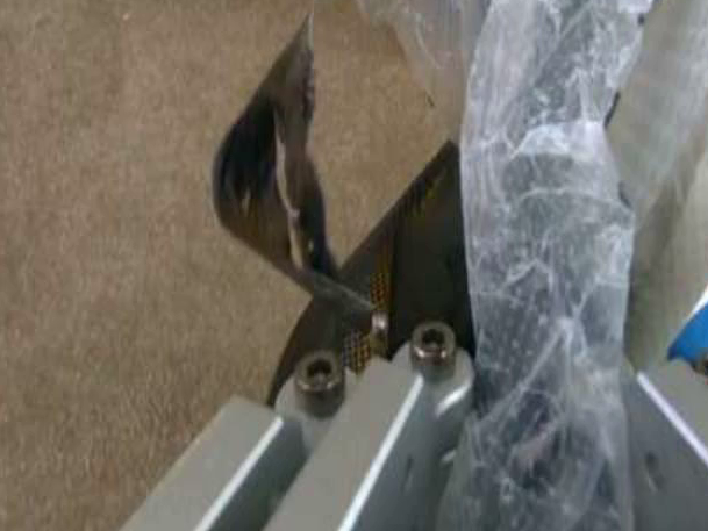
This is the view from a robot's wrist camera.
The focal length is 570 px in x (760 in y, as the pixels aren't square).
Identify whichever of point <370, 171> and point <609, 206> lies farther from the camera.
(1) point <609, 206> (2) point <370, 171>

(2) point <370, 171>

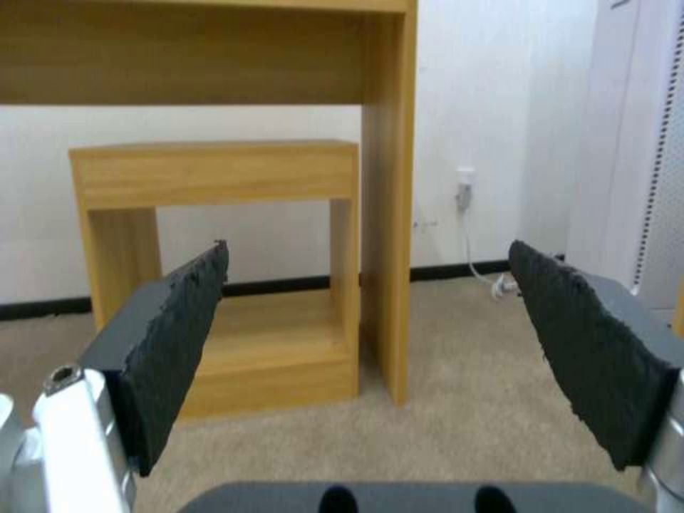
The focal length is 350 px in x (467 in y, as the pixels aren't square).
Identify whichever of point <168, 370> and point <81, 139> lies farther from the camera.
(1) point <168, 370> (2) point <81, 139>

(2) point <81, 139>

